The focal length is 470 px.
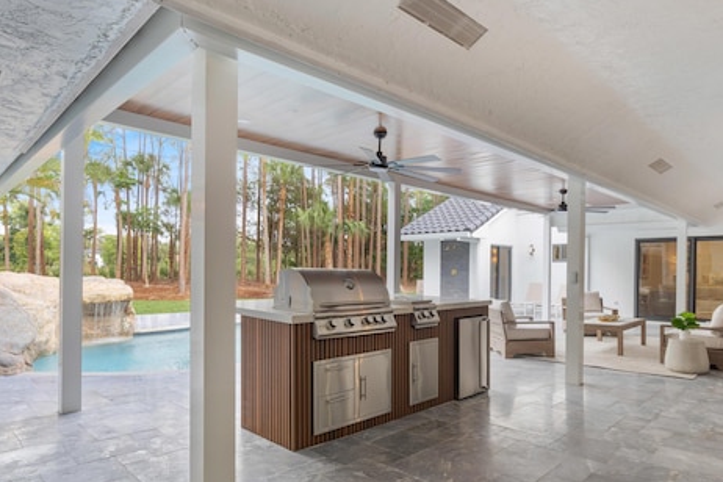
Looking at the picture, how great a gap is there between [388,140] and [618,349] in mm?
4891

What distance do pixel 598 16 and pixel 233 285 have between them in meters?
2.69

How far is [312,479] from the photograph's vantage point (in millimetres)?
2900

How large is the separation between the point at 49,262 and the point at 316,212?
25.2ft

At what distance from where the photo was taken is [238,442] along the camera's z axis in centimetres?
360

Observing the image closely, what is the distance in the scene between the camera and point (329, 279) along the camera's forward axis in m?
3.73

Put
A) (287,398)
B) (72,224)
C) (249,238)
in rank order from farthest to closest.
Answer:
1. (249,238)
2. (72,224)
3. (287,398)

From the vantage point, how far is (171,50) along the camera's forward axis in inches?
97.5

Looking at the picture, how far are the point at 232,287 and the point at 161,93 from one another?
2.29m

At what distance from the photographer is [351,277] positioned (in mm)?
3886

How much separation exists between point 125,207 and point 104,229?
928mm

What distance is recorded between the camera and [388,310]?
4015mm

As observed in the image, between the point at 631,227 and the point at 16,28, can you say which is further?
the point at 631,227

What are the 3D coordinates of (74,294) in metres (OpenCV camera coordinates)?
(-2.63, 0.51, 4.46)

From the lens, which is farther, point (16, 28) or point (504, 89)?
point (504, 89)

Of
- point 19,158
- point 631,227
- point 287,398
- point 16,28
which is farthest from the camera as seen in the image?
point 631,227

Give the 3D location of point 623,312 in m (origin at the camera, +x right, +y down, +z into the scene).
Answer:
(6.49, 1.77, 11.16)

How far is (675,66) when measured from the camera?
11.6ft

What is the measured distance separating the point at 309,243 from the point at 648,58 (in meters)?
13.3

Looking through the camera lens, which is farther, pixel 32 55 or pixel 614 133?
pixel 614 133

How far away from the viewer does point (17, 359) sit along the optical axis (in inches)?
250

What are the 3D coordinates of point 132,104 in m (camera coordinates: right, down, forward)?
(-1.95, -1.15, 4.23)

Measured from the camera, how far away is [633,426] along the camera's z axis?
3.78 m
